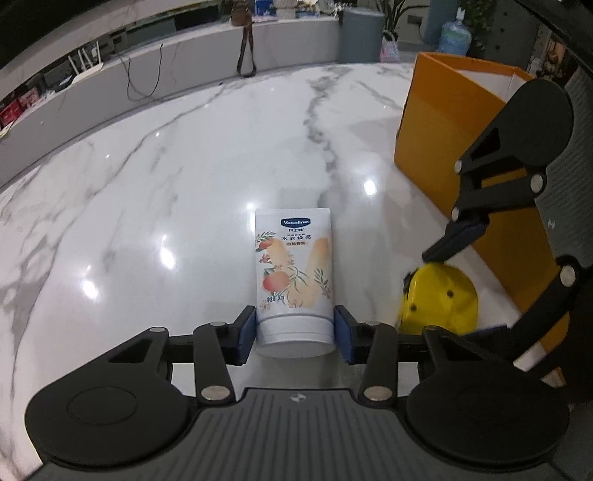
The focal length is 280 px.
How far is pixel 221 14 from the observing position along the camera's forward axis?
118.4cm

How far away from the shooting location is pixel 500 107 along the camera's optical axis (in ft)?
0.404

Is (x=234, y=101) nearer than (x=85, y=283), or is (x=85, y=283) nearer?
(x=85, y=283)

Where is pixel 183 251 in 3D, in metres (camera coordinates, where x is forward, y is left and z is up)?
(0.198, 0.087, -0.003)

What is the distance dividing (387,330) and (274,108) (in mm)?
308

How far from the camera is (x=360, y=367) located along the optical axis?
0.498 ft

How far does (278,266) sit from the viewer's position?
147 mm

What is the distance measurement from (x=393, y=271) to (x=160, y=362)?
160 millimetres

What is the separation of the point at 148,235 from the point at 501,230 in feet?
0.910

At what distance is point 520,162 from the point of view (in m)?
0.095

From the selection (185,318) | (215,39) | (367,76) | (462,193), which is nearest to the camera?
(462,193)

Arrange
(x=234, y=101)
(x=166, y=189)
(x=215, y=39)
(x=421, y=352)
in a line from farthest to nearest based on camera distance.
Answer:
1. (x=215, y=39)
2. (x=234, y=101)
3. (x=166, y=189)
4. (x=421, y=352)

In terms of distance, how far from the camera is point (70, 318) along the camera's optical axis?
16.1cm

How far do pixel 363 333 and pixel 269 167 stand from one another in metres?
0.186

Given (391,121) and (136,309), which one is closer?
(136,309)

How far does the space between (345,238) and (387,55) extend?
181.1 cm

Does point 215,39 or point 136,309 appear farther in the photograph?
point 215,39

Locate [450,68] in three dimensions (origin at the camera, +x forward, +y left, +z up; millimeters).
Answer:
(143, -107, 126)

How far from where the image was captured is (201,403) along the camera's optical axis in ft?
0.186

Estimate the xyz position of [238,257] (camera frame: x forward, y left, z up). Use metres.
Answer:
(0.195, 0.042, -0.007)

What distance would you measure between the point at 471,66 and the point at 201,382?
0.317 metres

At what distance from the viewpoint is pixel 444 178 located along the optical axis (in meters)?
0.199

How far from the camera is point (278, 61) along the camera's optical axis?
136.7 cm
